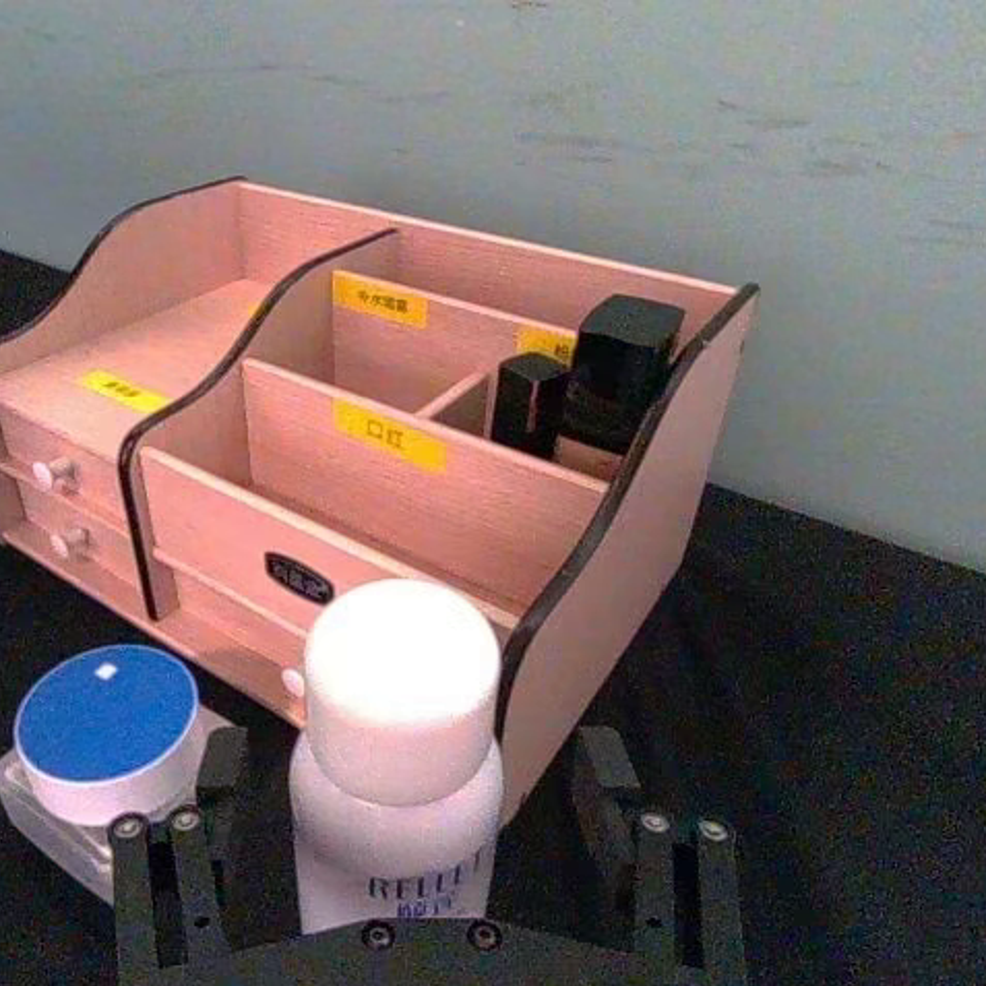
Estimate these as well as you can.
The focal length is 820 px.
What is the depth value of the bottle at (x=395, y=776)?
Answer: Approximately 14.0cm
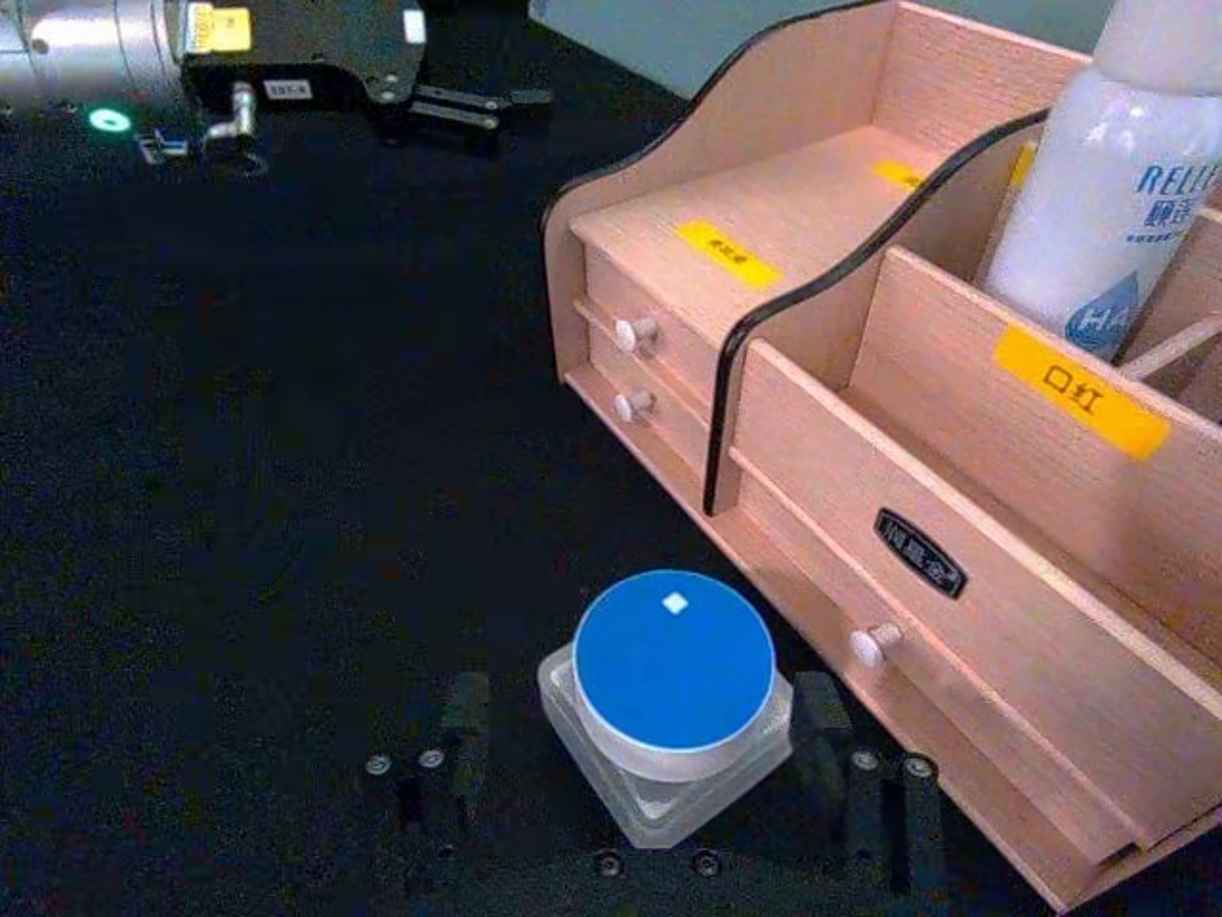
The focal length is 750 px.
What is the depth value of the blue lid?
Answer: Approximately 20.0cm
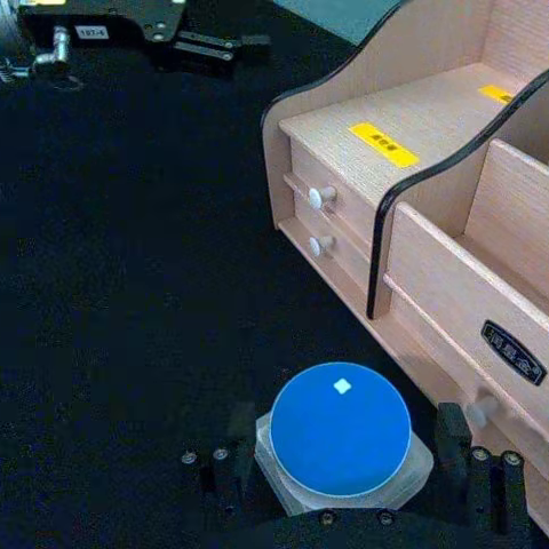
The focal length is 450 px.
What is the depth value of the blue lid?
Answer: Approximately 16.9cm
